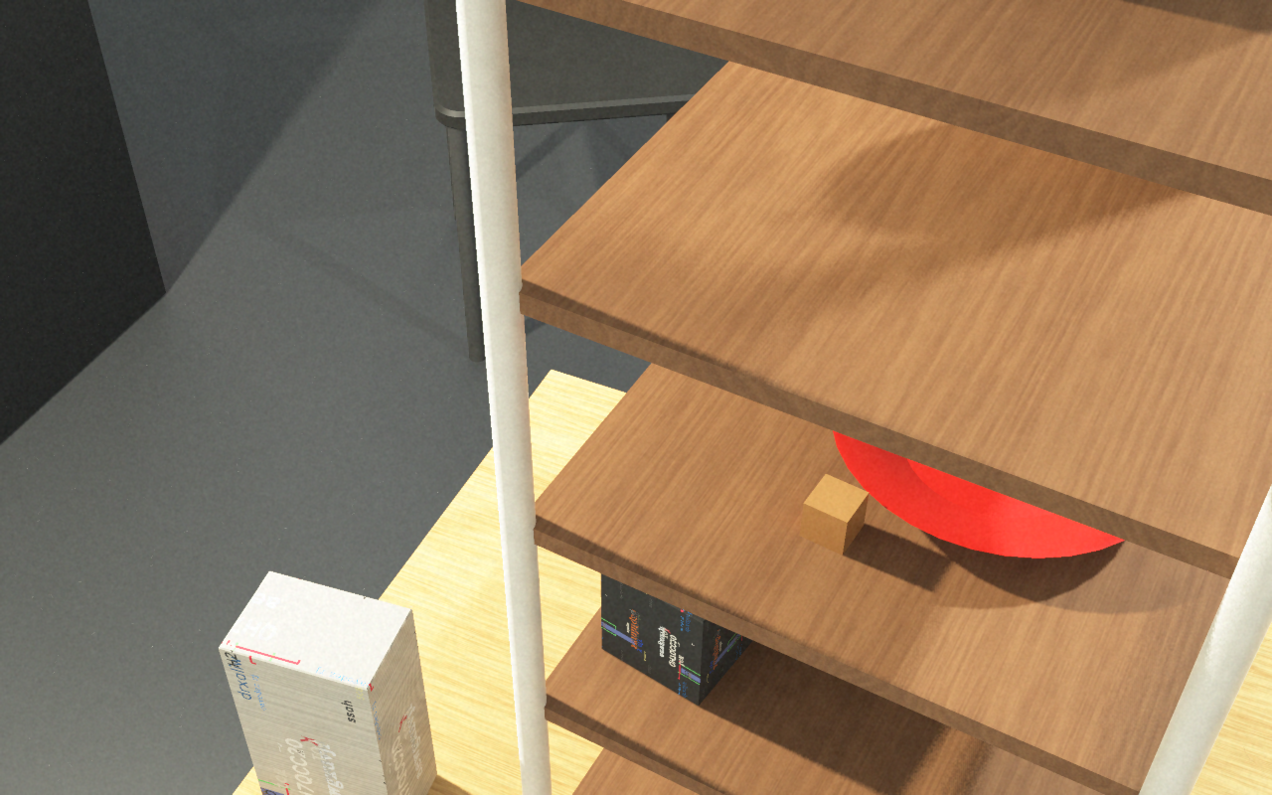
does the point at (60, 233) sit closer to the lens than the point at (1236, 288) does
a. No
b. Yes
a
Find the depth of the cube seen at (834, 514).
a. 49 cm
b. 69 cm
c. 34 cm
b
Estimate how far from the lens the box seen at (330, 692) is.
a. 53 cm
b. 82 cm
c. 34 cm
b
